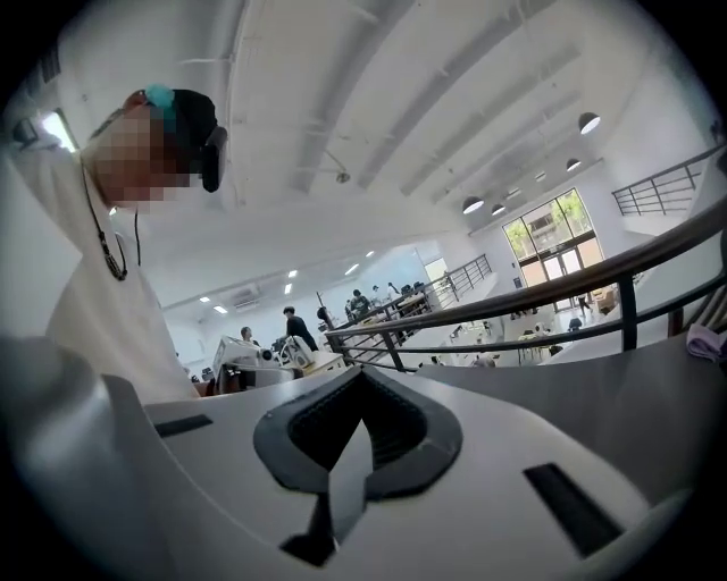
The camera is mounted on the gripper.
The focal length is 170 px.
Query: Range to pixel (282, 237) in feet?
Result: 8.9 ft
Query: Range to pixel (252, 261) in feet?
Result: 7.9 ft
Query: Range to pixel (386, 135) in feet?
Result: 7.8 ft
